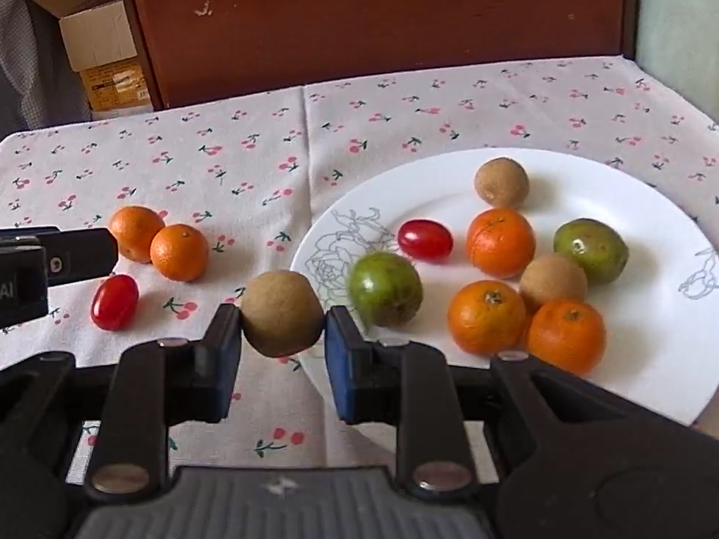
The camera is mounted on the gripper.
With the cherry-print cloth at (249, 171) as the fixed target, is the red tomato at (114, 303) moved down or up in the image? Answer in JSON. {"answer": "up"}
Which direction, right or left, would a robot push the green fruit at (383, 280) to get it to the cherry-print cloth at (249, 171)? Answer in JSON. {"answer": "left"}
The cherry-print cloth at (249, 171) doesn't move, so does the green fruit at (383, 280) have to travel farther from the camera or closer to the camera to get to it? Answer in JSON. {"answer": "farther"}
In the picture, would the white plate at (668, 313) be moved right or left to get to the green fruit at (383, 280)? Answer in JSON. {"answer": "left"}
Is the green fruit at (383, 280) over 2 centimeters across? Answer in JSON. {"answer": true}
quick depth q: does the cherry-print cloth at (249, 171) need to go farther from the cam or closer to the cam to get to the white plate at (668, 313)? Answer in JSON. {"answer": "closer"}
